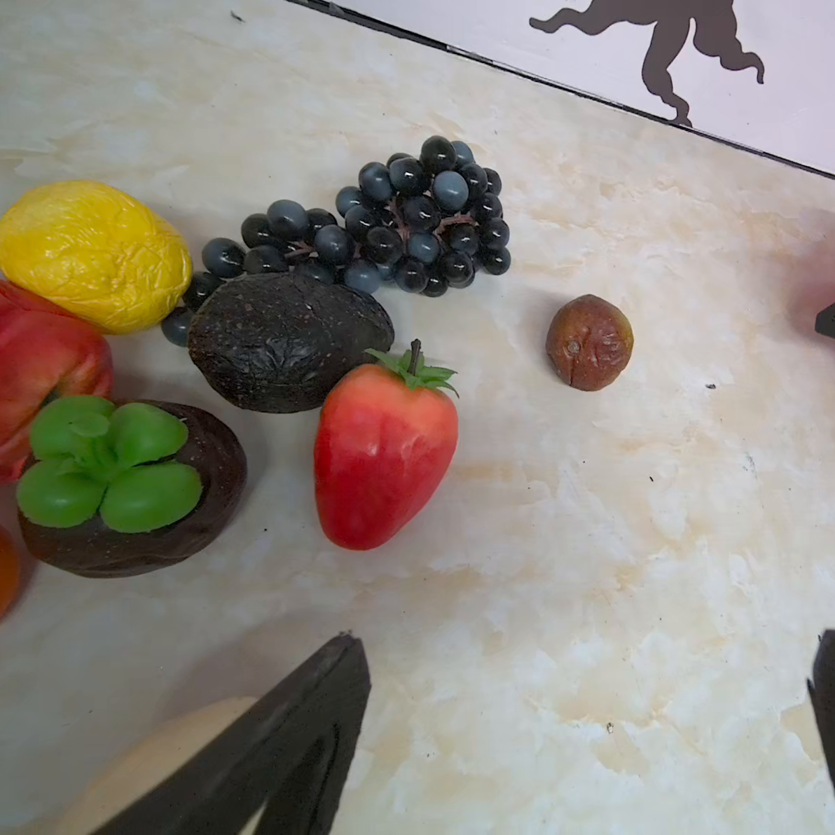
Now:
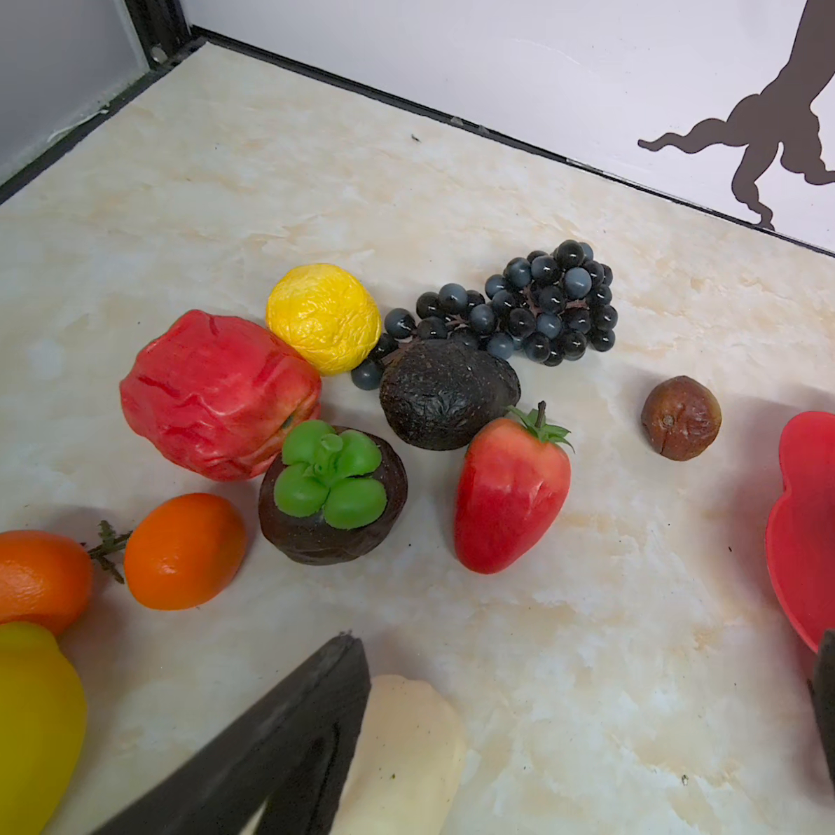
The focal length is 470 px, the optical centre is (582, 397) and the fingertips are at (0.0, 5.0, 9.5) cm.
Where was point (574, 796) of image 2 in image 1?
[487, 771]
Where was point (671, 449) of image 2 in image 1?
[580, 379]
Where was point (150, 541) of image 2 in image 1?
out of view
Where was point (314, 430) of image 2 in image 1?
[72, 410]
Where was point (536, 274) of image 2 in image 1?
[398, 182]
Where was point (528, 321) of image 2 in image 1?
[392, 243]
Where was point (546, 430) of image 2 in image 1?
[422, 374]
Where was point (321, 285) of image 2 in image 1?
[75, 210]
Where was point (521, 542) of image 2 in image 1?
[402, 508]
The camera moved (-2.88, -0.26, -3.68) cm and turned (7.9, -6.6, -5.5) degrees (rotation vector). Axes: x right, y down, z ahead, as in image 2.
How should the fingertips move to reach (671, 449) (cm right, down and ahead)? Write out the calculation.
In image 1: (580, 379)
Lens distortion: small
Corrected for the turn = (580, 379) rotated by (-7.9, 6.6, 5.5) degrees = (633, 447)
Shift in x = 633 - 671 = -38 px
Pixels from centre = 633 - 582 = 51 px
Depth = (focal length × move right - pixels from centre × move ahead) / shift = (470 × (-2.88) - 51 × (-3.68)) / (-38) = (-1353.6 - (-187.68)) / (-38) = -1165.92 / (-38) = 30.7 cm
Right of the camera ≈ 5.7 cm
Down from the camera ≈ 3.1 cm
From the fingertips = (right, down, depth) - fingertips = (5.7, 3.1, 30.7) - (0.0, 5.0, 9.5) = (5.7, -1.9, 21.2) cm
Between the fingers? no
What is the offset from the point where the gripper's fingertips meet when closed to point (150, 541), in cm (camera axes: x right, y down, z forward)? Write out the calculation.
In image 1: out of view, so can't triangulate
Estimated depth ≈ 18.3 cm
Right of the camera ≈ -16.9 cm
Down from the camera ≈ 5.3 cm
From the fingertips = (right, down, depth) - fingertips = (-16.9, 5.3, 18.3) - (0.0, 5.0, 9.5) = (-16.9, 0.3, 8.8) cm
Between the fingers? no
